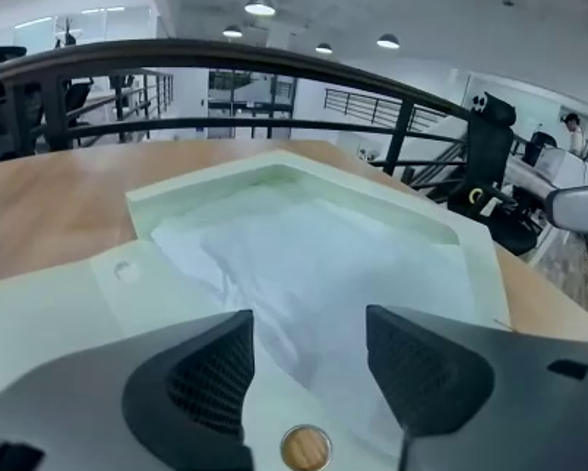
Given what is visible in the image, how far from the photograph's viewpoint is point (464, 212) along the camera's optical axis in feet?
3.675

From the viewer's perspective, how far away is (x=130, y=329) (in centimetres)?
13.8

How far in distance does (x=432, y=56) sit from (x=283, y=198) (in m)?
5.903

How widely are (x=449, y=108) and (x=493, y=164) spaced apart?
48.1 cm

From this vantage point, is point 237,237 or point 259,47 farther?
point 259,47

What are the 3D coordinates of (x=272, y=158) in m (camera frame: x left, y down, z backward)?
(0.030, -0.104, -0.287)

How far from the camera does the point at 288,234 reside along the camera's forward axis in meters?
0.240

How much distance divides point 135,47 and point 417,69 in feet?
19.690

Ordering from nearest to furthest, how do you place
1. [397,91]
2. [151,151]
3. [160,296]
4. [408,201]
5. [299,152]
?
[160,296]
[408,201]
[151,151]
[299,152]
[397,91]

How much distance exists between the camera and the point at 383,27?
3.307 m

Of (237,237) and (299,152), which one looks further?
(299,152)

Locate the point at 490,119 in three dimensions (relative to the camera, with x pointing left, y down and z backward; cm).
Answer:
(-121.5, -68.2, -95.2)

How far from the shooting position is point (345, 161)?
20.60 inches

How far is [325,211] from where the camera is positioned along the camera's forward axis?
27.5 centimetres

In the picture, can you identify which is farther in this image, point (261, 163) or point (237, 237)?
point (261, 163)

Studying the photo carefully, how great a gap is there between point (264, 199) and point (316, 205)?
0.068m

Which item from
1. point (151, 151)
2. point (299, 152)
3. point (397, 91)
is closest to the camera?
point (151, 151)

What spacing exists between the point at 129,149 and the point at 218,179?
363mm

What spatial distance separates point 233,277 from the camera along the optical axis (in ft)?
0.623

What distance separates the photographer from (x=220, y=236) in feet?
0.724

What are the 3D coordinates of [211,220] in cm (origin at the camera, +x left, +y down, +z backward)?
(8.9, -1.5, -23.2)

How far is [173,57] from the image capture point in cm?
44.1

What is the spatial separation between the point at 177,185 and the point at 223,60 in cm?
54.5
